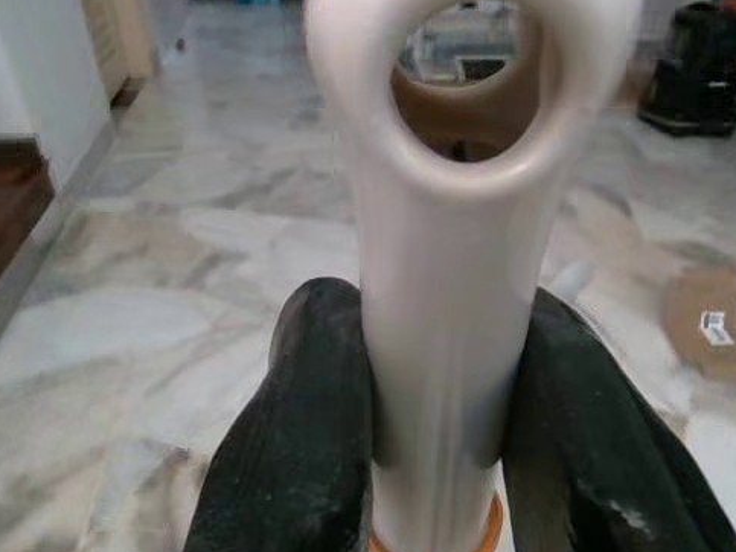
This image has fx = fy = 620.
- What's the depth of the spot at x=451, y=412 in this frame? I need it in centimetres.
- Around 7.8 centimetres
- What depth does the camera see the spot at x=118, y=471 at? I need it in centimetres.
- Around 99.5 centimetres
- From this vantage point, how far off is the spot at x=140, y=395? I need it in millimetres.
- Around 1130 millimetres
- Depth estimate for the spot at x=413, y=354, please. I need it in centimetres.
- Around 7.2 centimetres
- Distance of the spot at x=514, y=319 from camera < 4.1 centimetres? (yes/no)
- No
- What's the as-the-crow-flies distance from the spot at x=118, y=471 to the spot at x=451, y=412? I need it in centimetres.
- Around 104.5 centimetres
